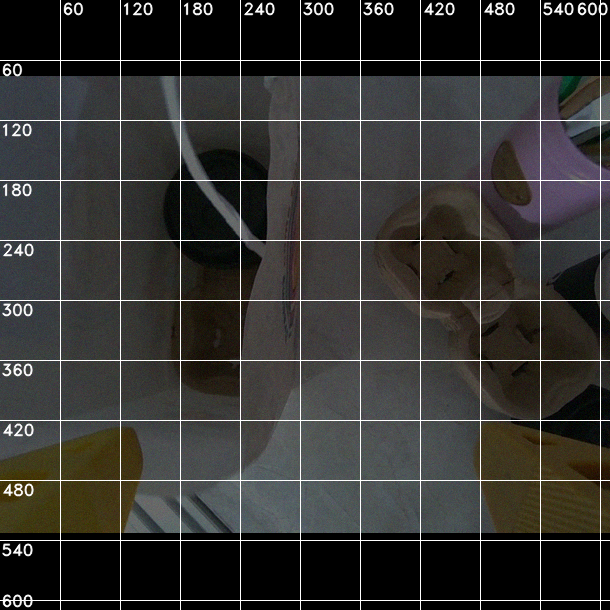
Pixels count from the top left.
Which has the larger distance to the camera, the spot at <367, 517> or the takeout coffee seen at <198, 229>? It would be the spot at <367, 517>.
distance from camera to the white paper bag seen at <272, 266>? Maybe 0.135 metres.
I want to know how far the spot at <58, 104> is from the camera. It's about 0.178 metres away.
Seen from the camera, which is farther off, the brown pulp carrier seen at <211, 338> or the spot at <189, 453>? Looks like the brown pulp carrier seen at <211, 338>.
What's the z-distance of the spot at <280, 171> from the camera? Its depth is about 0.141 metres.
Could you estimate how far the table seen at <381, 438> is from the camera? Maybe 0.378 metres.
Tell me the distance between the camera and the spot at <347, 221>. About 0.405 metres from the camera.
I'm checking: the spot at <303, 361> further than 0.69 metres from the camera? Nope
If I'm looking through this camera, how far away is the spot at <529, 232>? 0.361 metres or so.
